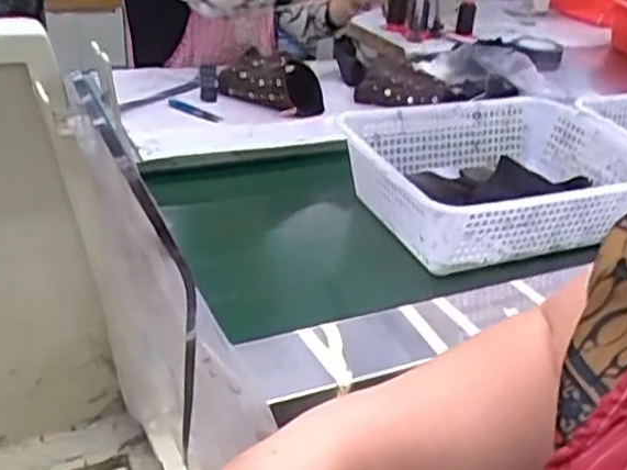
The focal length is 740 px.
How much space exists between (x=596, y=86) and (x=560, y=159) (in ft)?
2.279

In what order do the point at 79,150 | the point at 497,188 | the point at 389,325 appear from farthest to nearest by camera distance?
the point at 497,188, the point at 389,325, the point at 79,150

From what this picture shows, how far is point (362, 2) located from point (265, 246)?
91.9 centimetres

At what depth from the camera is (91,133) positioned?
37.9cm

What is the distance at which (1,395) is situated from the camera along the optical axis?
50.9 centimetres

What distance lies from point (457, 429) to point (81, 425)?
0.328m

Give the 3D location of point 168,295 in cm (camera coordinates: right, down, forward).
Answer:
(-8.4, 3.6, 43.6)

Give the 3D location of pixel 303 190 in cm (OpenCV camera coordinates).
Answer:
(-1.4, -6.4, 105.8)

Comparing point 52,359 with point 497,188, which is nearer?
point 52,359

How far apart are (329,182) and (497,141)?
0.281 metres

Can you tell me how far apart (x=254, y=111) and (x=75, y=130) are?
83.0cm

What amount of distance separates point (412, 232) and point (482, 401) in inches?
22.43

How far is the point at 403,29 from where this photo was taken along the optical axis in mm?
1783

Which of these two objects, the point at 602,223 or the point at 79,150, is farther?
the point at 602,223

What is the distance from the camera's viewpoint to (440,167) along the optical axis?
3.630 ft

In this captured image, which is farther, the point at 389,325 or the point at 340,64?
the point at 340,64

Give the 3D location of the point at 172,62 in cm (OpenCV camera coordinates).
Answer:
(-26.5, -32.6, 140.8)

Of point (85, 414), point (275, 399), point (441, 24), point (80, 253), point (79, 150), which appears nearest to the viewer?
point (79, 150)

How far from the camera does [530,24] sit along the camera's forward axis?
200.6cm

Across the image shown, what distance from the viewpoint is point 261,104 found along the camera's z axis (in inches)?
48.15

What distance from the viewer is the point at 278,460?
0.287m

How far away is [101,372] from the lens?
0.537 metres

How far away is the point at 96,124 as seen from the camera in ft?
1.248
